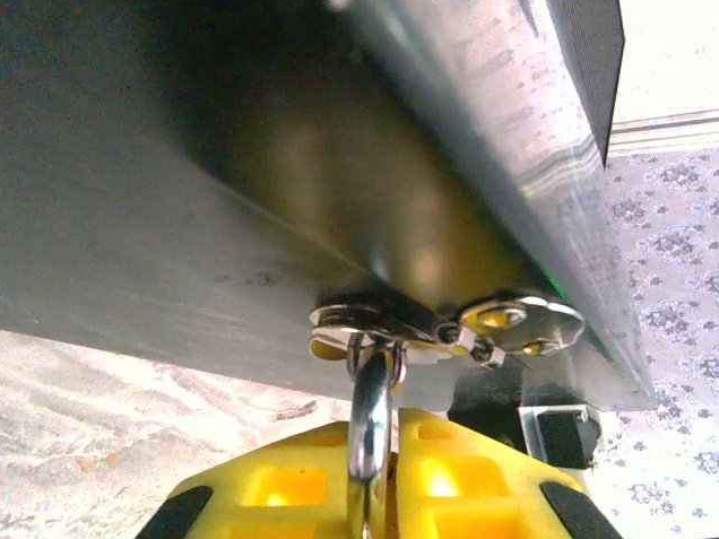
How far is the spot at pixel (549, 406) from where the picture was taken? 7.2 in
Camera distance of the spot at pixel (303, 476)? 2.7 in
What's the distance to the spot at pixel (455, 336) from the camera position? 3.2 in
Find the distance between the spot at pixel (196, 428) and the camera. 6.2 in
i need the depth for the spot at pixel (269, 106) 1.7 in
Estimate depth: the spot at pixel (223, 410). 6.5 in
